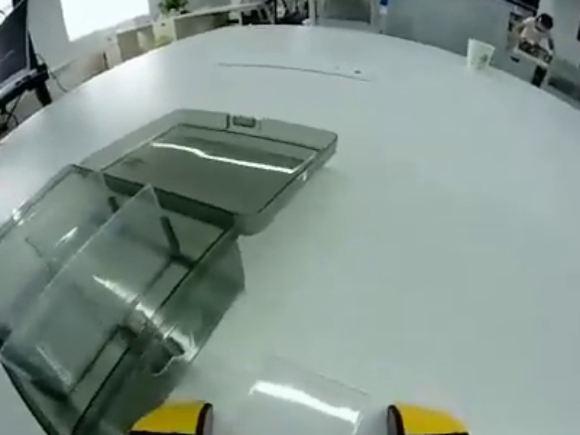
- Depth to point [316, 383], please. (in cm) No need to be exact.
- 12 cm
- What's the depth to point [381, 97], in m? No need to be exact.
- 0.37 m
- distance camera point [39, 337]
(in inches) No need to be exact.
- 4 in
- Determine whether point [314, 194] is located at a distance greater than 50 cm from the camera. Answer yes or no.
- no
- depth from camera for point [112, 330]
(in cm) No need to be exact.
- 14 cm
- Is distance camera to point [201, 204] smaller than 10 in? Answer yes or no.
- yes
